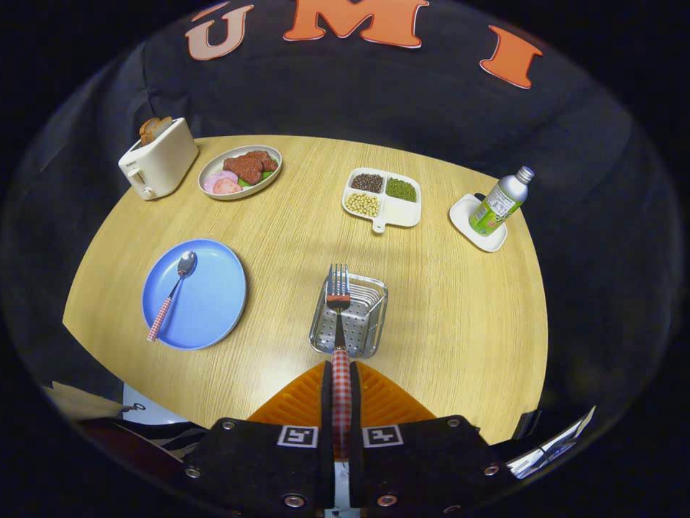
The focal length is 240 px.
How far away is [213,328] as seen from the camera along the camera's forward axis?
0.295 m

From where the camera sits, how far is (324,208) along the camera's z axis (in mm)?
432

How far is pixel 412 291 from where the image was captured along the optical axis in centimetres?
35.3

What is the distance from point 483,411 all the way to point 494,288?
252 millimetres

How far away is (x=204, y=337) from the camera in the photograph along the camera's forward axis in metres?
0.285

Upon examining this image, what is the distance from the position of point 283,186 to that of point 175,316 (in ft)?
1.151

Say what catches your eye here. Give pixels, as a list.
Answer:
- checked-handle fork (339, 316)

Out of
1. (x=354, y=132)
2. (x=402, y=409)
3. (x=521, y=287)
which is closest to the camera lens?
(x=402, y=409)

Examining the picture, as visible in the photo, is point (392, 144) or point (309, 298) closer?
point (309, 298)

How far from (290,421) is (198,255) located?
1.236ft

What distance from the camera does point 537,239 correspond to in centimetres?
72.9

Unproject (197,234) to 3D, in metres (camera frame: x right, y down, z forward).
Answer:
(-0.281, -0.058, 0.385)

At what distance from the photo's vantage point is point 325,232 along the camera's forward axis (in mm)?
404

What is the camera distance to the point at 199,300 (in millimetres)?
317

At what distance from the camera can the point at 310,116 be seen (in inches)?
22.22

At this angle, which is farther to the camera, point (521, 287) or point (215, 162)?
point (215, 162)

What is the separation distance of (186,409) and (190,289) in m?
0.229

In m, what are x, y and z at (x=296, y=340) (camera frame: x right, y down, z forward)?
(-0.067, 0.129, 0.304)
